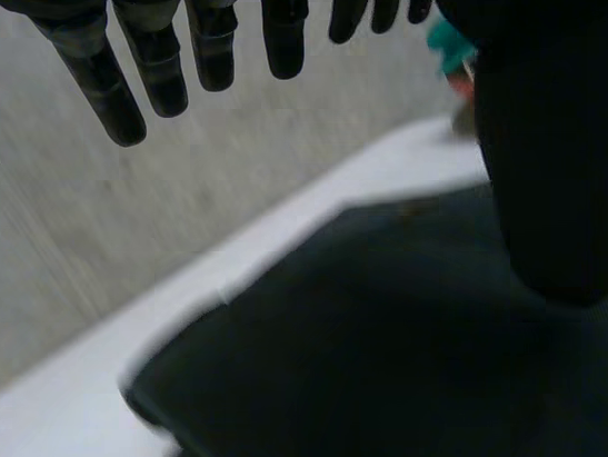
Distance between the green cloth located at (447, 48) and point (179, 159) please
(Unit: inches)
14.9 in

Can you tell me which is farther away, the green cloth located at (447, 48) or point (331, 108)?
Probably point (331, 108).

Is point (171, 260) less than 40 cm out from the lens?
No.

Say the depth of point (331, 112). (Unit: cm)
Approximately 78.7 cm.

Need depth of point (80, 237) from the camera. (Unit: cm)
The depth is 53.9 cm.

